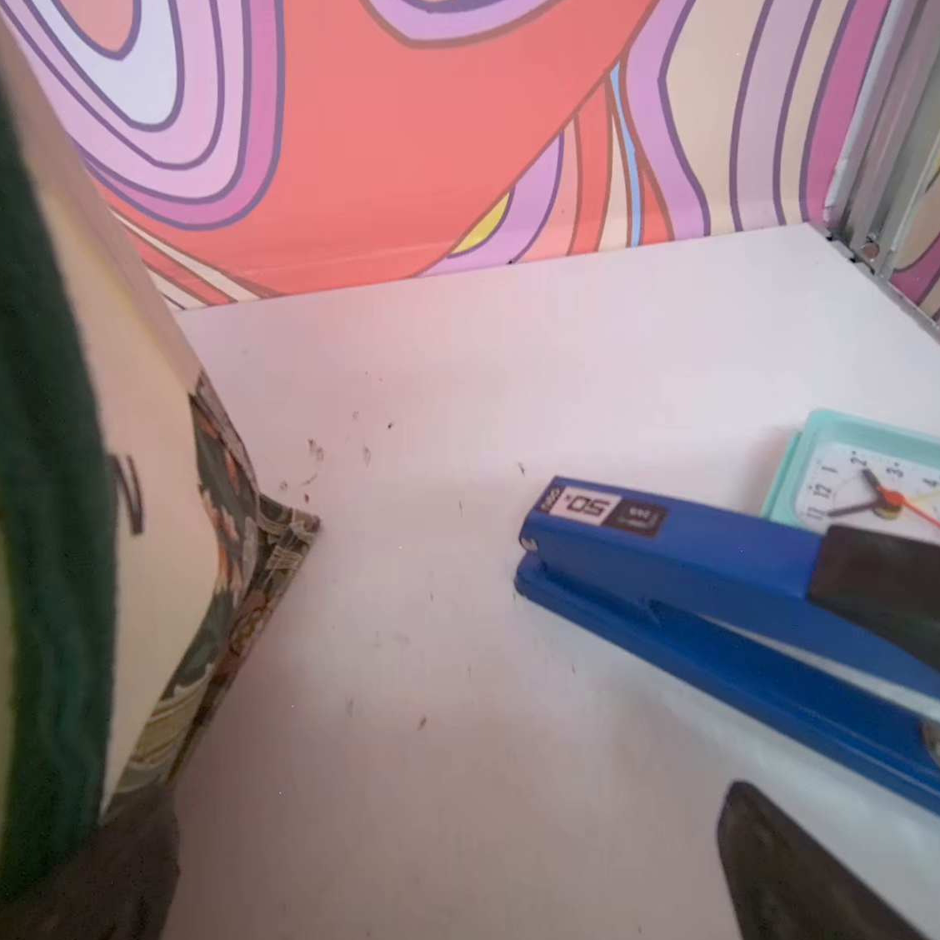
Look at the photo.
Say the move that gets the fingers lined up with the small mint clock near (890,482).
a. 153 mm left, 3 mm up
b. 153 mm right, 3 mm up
b.
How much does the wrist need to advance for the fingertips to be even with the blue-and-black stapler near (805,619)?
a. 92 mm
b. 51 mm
b.
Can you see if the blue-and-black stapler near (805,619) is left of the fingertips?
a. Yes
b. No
b.
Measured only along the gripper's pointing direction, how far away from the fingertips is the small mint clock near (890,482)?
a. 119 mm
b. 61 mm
a.
